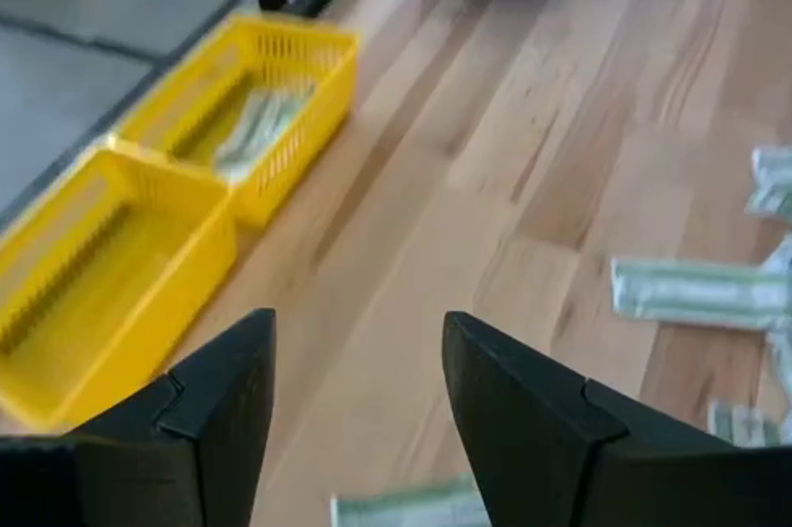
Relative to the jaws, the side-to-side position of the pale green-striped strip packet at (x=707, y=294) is 185 mm to the right.
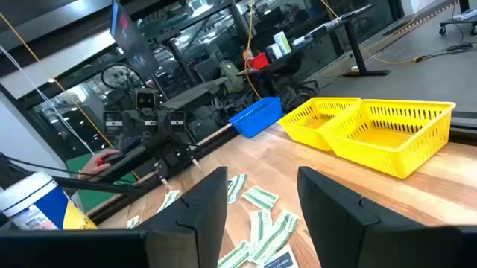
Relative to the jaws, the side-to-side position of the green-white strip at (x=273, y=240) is 30 mm to the right.
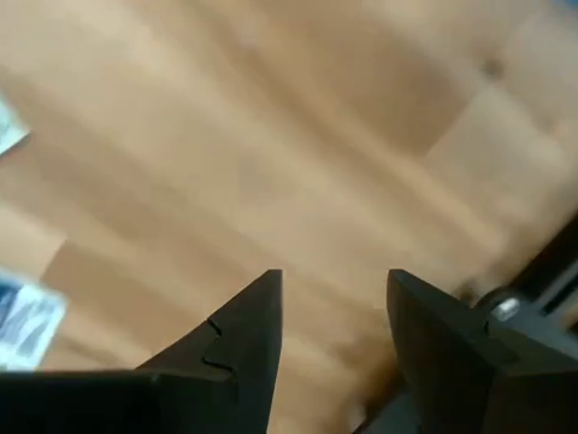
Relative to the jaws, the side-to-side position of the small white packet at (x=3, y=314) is 156 mm to the left.
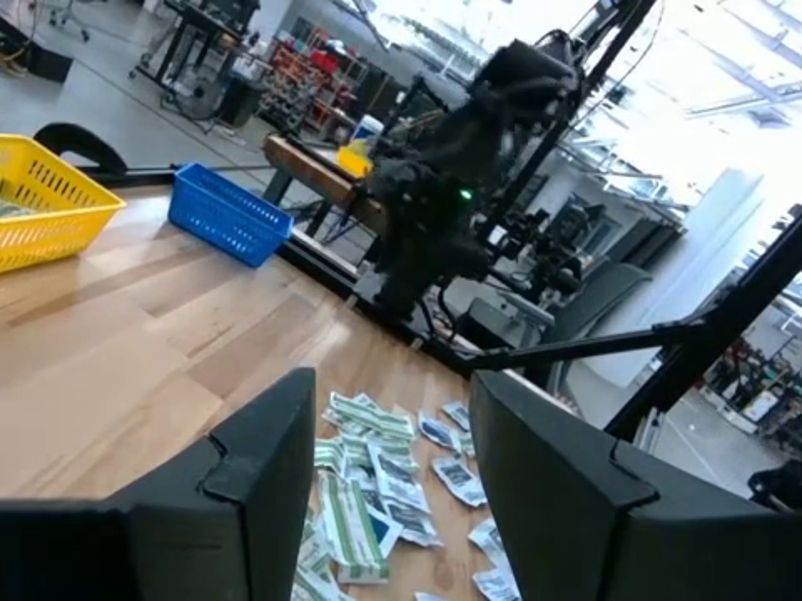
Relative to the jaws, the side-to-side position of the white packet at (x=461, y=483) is 96 mm to the right.
